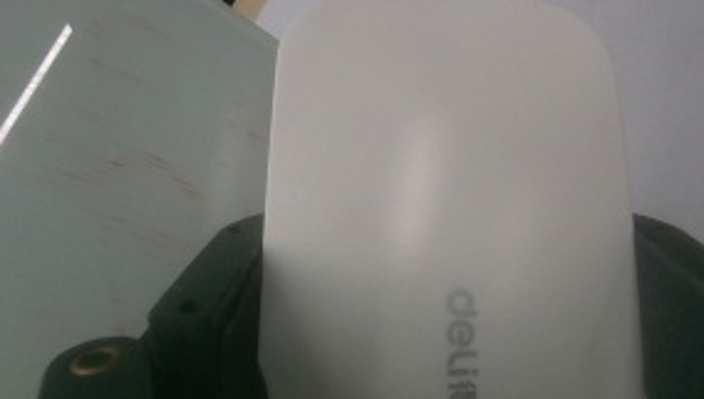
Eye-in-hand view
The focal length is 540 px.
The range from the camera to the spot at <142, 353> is 69 millimetres.
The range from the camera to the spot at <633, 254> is 80 millimetres.
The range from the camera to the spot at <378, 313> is 79 millimetres.
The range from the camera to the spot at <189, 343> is 68 millimetres.
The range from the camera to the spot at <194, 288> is 76 millimetres.
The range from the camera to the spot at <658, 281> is 76 millimetres.
